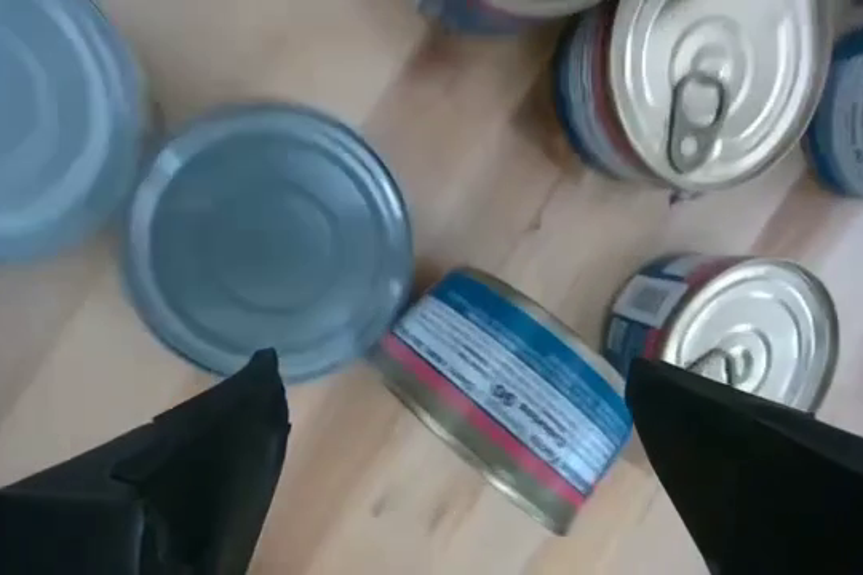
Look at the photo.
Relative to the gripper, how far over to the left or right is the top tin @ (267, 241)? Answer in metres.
Just about 0.055 metres to the left.
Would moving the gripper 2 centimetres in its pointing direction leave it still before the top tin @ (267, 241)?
yes
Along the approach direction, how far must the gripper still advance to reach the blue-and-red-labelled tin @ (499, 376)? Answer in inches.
Something like 1.0 inches.
